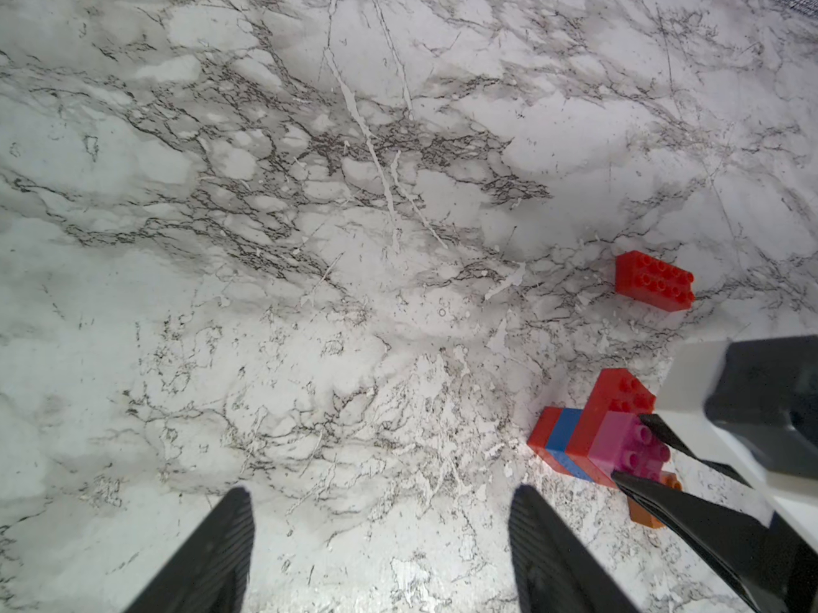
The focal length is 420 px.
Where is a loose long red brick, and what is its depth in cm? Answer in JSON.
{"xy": [654, 280], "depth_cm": 34.1}
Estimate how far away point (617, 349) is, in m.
0.34
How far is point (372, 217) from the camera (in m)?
0.29
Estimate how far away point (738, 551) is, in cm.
16.6
